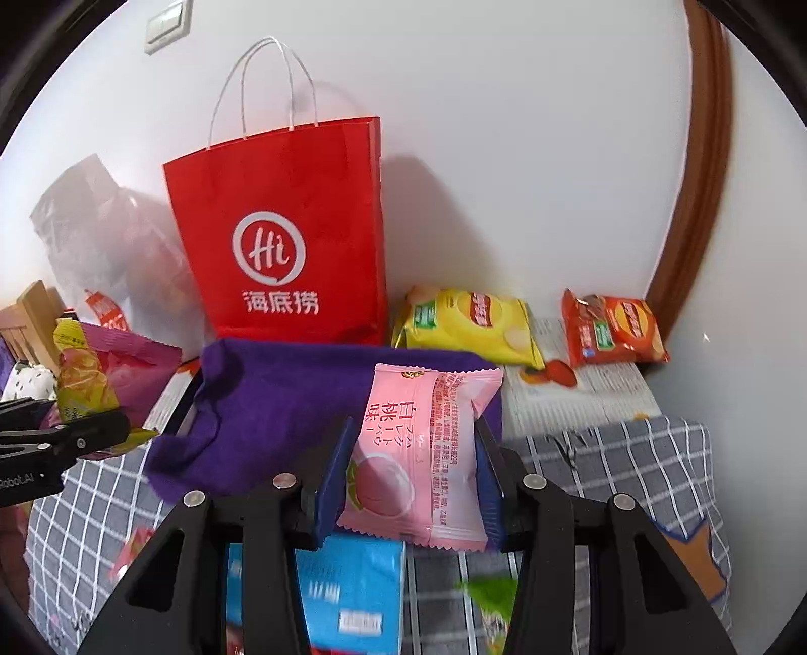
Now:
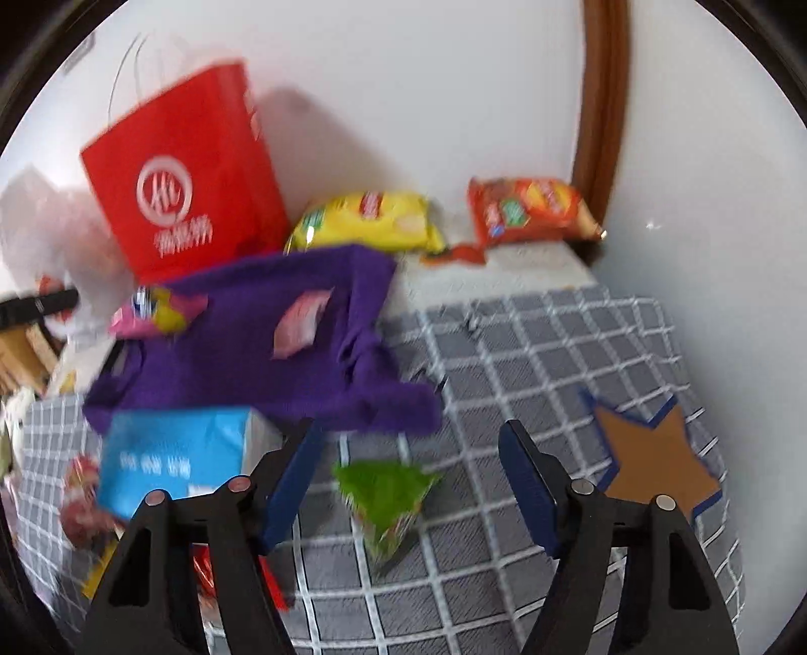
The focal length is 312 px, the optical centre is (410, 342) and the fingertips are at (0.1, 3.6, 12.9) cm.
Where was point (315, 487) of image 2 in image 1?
[435, 594]
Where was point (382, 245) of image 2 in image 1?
[491, 356]
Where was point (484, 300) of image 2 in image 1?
[578, 429]
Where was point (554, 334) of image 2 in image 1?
[628, 465]
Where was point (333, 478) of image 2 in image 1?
[454, 588]
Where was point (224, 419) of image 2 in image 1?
[376, 549]
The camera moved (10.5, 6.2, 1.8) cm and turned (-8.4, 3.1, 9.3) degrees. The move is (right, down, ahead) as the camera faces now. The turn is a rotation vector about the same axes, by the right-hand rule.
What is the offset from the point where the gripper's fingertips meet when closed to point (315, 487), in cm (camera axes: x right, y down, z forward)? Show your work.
In image 1: (435, 594)
Lens distortion: too large to triangulate
Depth by eye ≈ 19.5 cm
Right of the camera ≈ -6.7 cm
Down from the camera ≈ 10.2 cm
Offset = (right, down, depth) − fingertips = (-6.7, 10.2, 19.5) − (0.1, 3.6, 12.9) = (-6.8, 6.6, 6.6) cm
Is that point where the fingertips would close? no
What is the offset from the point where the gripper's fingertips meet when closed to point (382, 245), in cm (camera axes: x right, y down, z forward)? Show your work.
In image 1: (491, 356)
Lens distortion: small
With the camera's turn undone = (491, 356) rotated by (8.4, -3.1, -9.3) degrees = (471, 299)
Parallax in x = 471 − 382 = 89 px
Pixels from centre = 471 − 410 = 61 px
Depth = (focal length × move right − pixels from centre × move ahead) ÷ parallax = (312 × 10.5 − 61 × 1.8) ÷ 89 = (3276 − 109.8) ÷ 89 = 3166.2 ÷ 89 = 35.6 cm
Right of the camera ≈ -3.4 cm
Down from the camera ≈ -11.6 cm
Offset = (right, down, depth) − fingertips = (-3.4, -11.6, 35.6) − (0.1, 3.6, 12.9) = (-3.5, -15.2, 22.7) cm
Is that point where the fingertips would close? no
